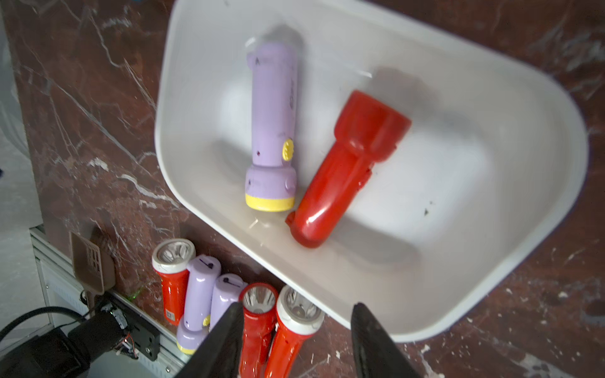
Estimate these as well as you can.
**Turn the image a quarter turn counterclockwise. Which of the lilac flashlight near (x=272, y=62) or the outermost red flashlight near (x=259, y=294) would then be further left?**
the lilac flashlight

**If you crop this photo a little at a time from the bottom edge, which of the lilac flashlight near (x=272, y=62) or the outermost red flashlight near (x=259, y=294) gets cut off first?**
the outermost red flashlight

